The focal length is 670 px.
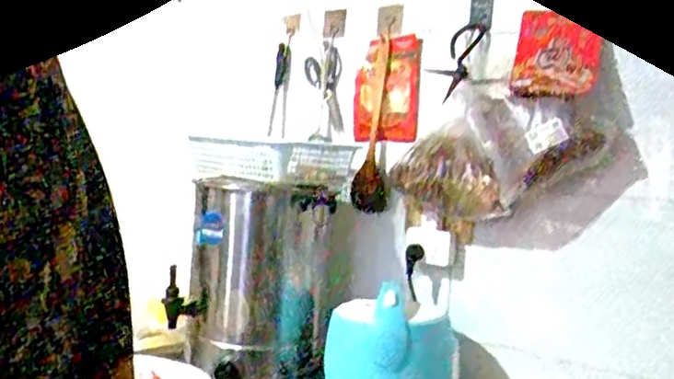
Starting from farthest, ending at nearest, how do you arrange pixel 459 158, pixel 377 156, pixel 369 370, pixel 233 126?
pixel 233 126
pixel 377 156
pixel 369 370
pixel 459 158

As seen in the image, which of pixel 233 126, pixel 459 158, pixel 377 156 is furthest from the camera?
pixel 233 126

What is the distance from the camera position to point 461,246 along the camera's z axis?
1.289 m

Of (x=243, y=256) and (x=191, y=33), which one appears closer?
(x=243, y=256)

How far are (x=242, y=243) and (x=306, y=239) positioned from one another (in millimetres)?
125

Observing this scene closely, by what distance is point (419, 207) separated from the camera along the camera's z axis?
129.7 centimetres

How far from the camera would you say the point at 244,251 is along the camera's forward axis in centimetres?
132.0

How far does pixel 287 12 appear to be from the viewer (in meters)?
1.551

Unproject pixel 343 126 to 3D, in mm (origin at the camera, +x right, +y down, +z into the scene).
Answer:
(15, -135, 1440)

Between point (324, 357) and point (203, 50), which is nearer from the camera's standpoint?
point (324, 357)

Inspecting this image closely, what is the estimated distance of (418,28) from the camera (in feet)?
4.349

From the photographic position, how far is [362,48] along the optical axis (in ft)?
4.610

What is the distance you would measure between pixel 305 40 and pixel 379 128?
29.0 centimetres

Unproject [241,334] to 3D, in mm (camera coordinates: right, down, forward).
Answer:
(-186, 283, 1313)

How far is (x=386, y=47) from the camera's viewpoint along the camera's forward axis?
4.510ft

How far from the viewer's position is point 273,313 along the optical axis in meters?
1.318

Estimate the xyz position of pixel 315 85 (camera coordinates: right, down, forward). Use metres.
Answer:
(-0.048, -0.232, 1.495)

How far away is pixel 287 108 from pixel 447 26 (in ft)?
1.436

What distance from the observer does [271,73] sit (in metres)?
1.571

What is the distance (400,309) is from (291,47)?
0.673m

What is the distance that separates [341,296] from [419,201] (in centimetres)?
23.8

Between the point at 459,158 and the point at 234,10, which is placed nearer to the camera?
the point at 459,158

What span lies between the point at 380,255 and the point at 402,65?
38.2 centimetres
